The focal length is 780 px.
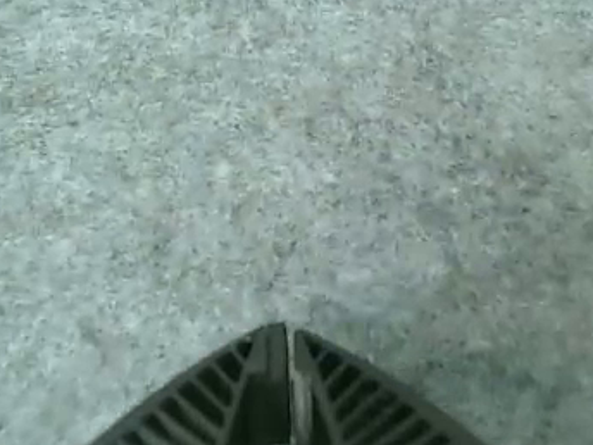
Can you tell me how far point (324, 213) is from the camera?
0.588ft

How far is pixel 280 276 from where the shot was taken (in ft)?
0.567

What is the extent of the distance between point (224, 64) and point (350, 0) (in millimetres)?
38

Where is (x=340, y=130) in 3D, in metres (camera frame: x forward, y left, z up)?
(0.189, -0.011, 0.022)

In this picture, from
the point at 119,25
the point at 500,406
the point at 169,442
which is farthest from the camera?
the point at 119,25

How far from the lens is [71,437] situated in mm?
160

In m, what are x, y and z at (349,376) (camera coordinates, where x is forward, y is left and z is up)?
(0.118, -0.008, -0.023)

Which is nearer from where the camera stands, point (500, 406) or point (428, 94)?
point (500, 406)

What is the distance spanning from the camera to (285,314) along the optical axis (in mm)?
169

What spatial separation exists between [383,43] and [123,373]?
10.3 centimetres

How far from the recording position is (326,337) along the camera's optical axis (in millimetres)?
167

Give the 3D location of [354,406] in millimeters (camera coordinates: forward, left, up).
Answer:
(111, -8, -26)

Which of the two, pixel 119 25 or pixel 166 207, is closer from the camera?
pixel 166 207

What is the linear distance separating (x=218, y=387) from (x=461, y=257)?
3.02 inches

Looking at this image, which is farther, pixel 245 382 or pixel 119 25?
pixel 119 25

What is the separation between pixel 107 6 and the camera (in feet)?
0.675

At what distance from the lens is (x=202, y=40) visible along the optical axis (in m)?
0.201

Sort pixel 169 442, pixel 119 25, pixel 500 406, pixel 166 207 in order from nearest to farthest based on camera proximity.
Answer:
pixel 169 442 → pixel 500 406 → pixel 166 207 → pixel 119 25

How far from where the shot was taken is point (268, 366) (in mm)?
120

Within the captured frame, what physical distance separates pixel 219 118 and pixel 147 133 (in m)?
0.018

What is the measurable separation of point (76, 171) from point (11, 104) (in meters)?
0.026

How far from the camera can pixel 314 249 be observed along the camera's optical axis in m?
0.176

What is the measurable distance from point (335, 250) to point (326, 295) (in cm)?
1.1
